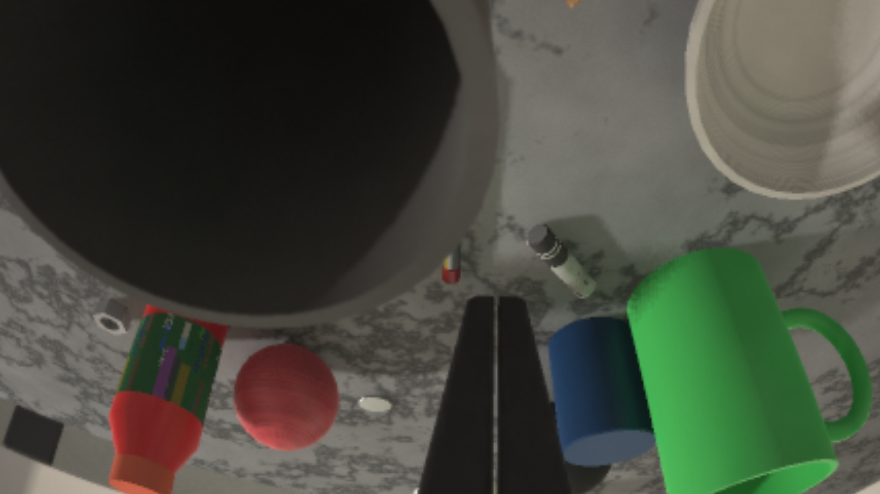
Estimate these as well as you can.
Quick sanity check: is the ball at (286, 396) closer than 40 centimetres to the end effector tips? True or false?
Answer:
true
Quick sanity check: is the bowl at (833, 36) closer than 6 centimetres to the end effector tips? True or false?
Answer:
false
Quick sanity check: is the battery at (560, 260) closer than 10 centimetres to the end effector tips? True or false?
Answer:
true
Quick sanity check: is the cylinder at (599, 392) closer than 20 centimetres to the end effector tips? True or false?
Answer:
true
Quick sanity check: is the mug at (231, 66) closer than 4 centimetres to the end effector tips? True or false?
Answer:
false
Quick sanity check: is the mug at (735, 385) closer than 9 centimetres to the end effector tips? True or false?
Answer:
false
